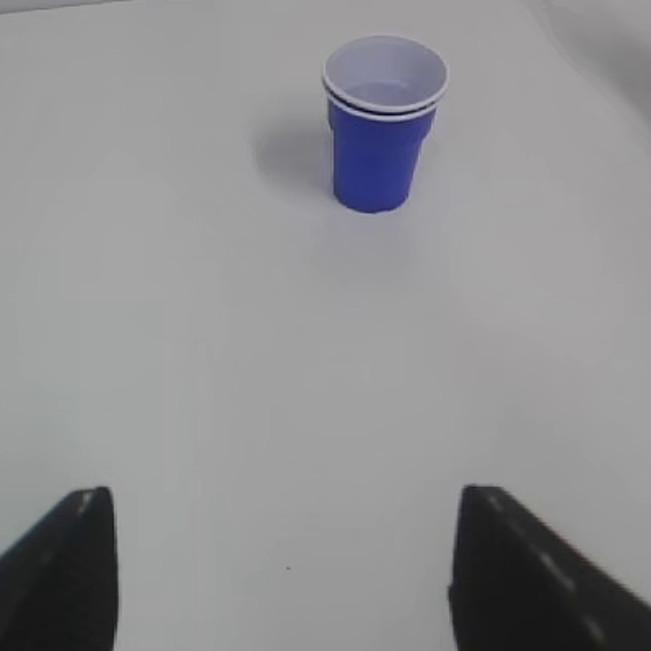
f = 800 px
### In which direction and by how much should the end effector translate sideways to align with the cup at x=383, y=80? Use cm.
Approximately 6.4 cm to the right.

### camera image wise should i go up or down to be aiming at the cup at x=383, y=80
Nudge it up.

### How far should the end effector advance along its axis to be level with the cup at x=383, y=80? Use cm.
About 40.6 cm along the axis.

